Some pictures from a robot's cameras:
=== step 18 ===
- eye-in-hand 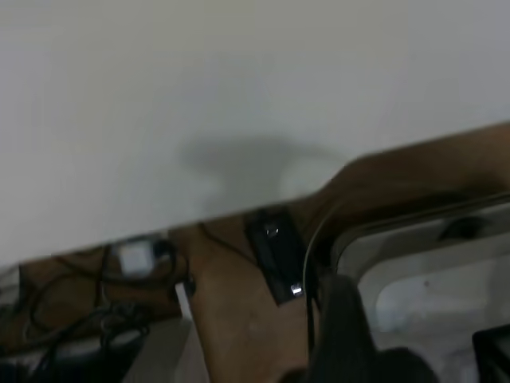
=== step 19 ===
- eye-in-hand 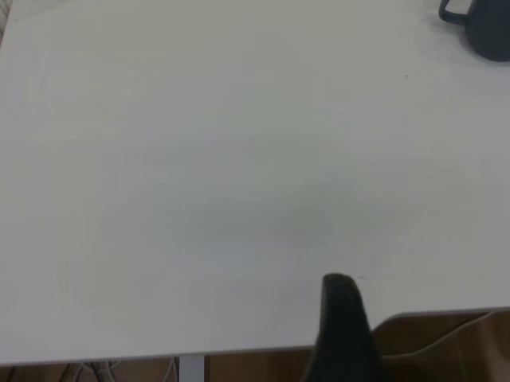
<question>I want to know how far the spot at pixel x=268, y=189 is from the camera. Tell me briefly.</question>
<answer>That's 52.2 centimetres.</answer>
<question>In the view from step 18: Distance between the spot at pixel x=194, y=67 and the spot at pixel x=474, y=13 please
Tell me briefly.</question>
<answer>Best guess: 25.4 centimetres.</answer>
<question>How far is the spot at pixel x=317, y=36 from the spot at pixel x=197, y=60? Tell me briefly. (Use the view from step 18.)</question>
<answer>It's about 11.0 centimetres.</answer>
